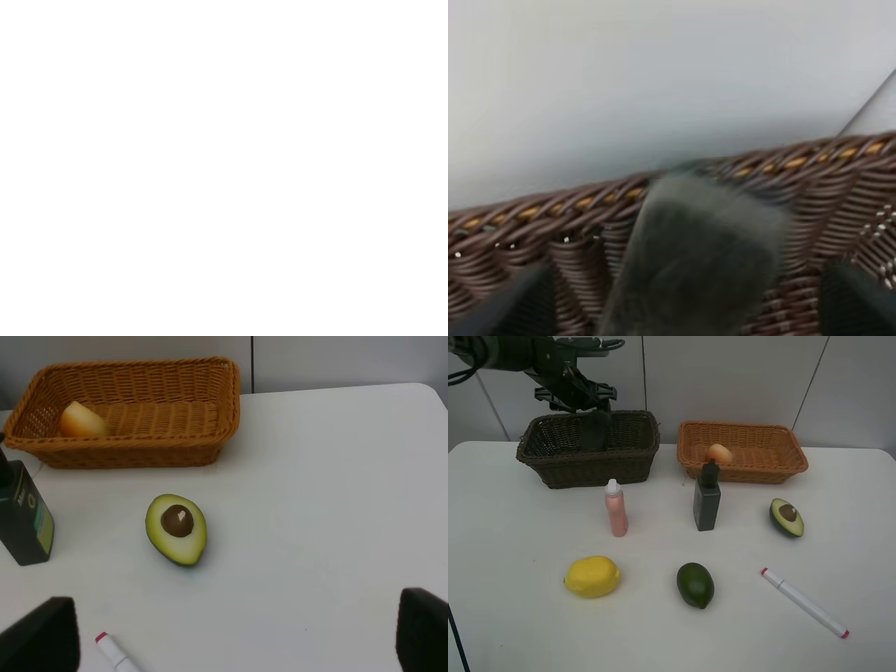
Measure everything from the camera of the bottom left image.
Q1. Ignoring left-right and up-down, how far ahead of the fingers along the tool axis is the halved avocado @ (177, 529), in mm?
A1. 299

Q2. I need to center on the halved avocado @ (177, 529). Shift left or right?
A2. left

